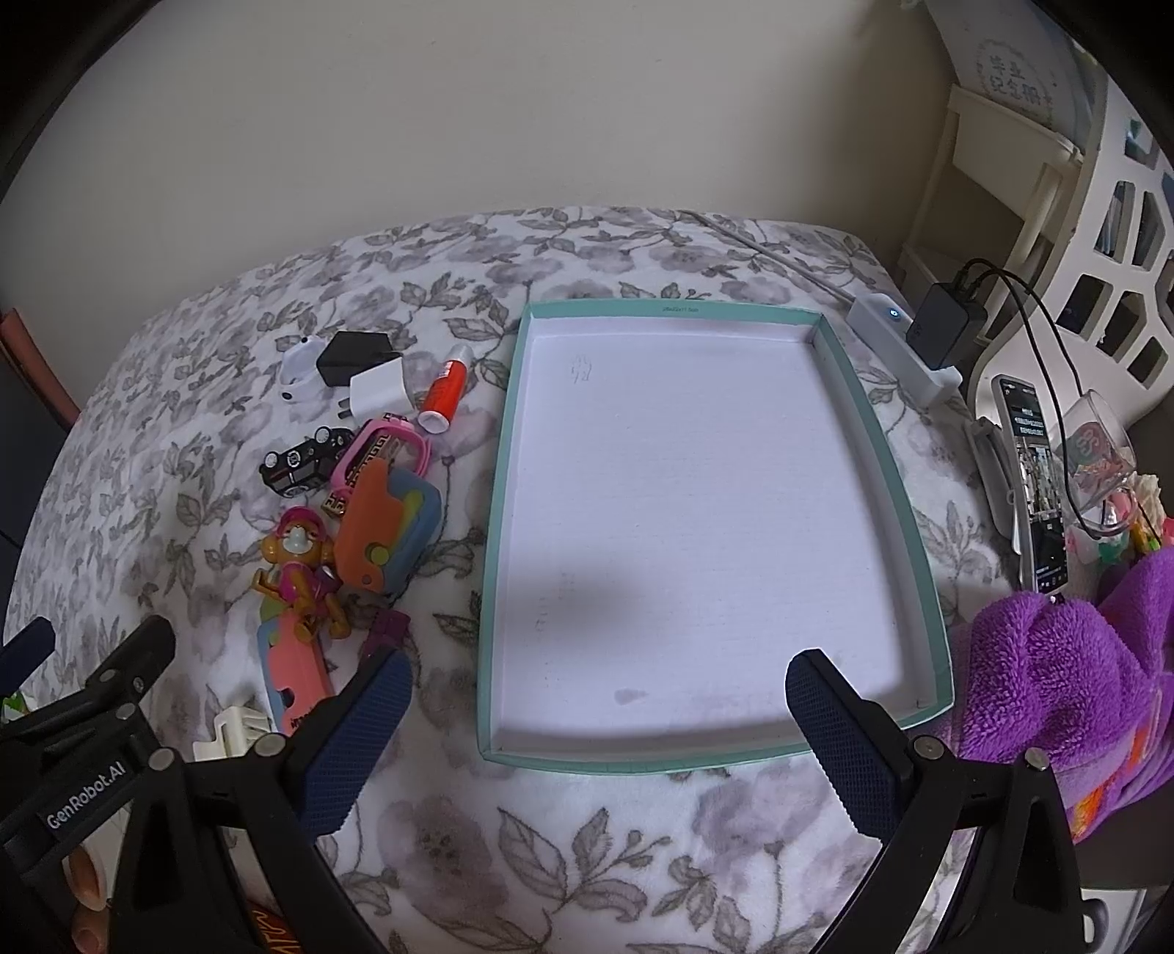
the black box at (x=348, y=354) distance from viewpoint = 295 millimetres.
